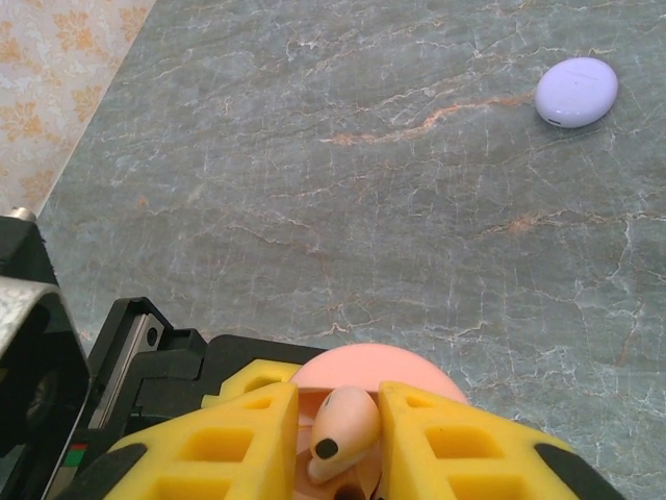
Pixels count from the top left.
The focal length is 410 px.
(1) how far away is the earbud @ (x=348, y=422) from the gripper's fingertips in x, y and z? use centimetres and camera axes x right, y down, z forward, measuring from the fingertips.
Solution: [0.2, 0.0, -1.2]
